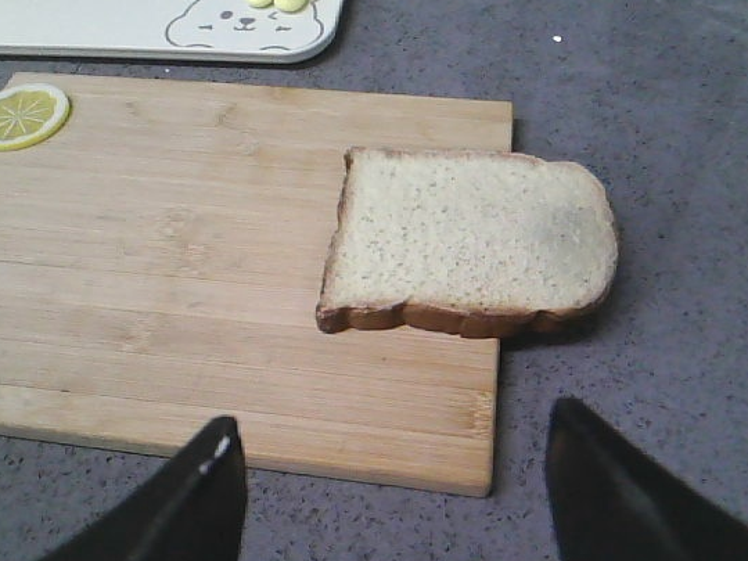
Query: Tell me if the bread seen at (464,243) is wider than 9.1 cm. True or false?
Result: True
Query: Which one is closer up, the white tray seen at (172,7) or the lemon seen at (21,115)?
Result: The lemon
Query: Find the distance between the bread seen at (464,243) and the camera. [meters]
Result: Approx. 0.331 m
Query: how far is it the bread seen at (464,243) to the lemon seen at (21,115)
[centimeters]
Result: Approx. 28.7 cm
